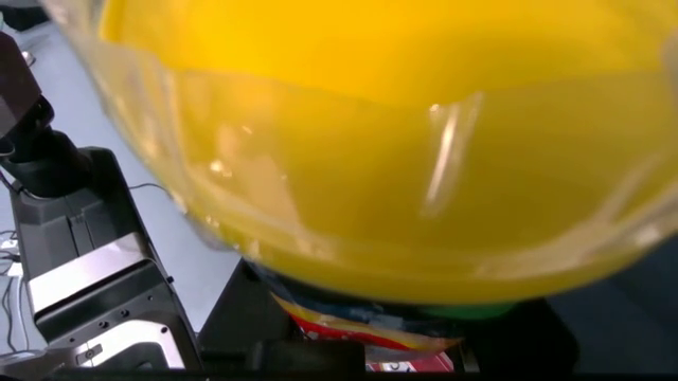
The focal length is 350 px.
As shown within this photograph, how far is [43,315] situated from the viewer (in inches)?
16.45

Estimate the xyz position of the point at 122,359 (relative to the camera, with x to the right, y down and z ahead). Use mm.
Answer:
(-251, 198, 404)

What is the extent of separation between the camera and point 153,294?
45.5 cm

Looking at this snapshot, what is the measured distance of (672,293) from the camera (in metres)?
0.250

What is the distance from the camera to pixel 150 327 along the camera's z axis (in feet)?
1.381

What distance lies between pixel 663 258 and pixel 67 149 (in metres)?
0.690

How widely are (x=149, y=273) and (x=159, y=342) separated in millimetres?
96

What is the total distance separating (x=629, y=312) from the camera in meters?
0.244

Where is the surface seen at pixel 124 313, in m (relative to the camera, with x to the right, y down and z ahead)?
(-0.269, 0.156, 0.437)

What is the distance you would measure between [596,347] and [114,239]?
551mm

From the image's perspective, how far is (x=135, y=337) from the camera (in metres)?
0.415

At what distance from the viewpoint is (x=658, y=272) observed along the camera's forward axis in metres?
0.259

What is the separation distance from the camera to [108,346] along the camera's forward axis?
1.344 ft

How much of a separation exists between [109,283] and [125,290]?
2.2 cm

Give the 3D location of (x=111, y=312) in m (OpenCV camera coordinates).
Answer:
(-0.287, 0.156, 0.440)

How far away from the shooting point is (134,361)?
0.400 meters

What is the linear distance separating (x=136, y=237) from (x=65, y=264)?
0.287ft
